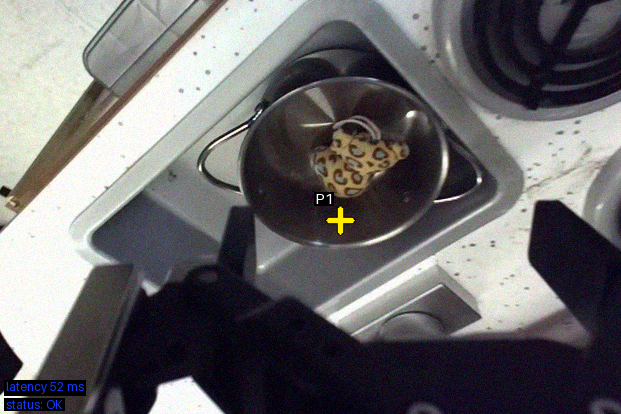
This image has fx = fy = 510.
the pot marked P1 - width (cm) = 12.4
